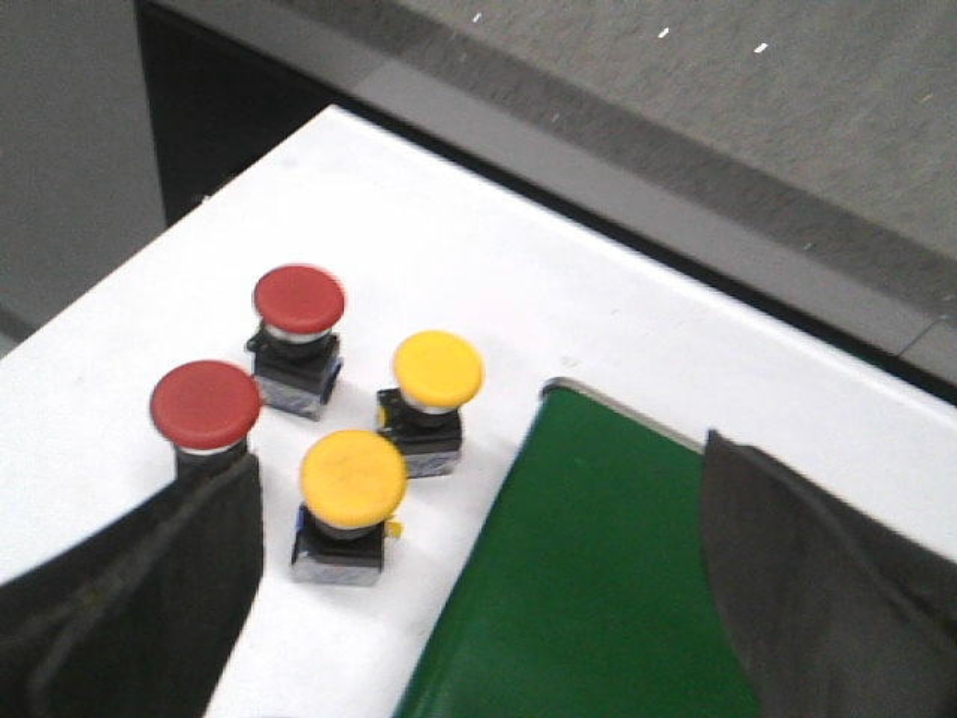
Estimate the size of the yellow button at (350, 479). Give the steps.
Physical span ≈ 3.7 cm
Edges: (301, 479), (405, 479)
Span in pixels = 405 - 301 = 104 px
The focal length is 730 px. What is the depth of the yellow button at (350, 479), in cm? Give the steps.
Depth = focal length × physical span / span in pixels = 730 × 3.7 / 104 = 26.0 cm
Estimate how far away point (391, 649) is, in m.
0.30
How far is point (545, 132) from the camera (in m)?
0.47
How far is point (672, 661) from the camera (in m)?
0.25
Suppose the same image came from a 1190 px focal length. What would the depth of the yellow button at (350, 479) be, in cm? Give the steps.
Depth = focal length × physical span / span in pixels = 1190 × 3.7 / 104 = 42.3 cm
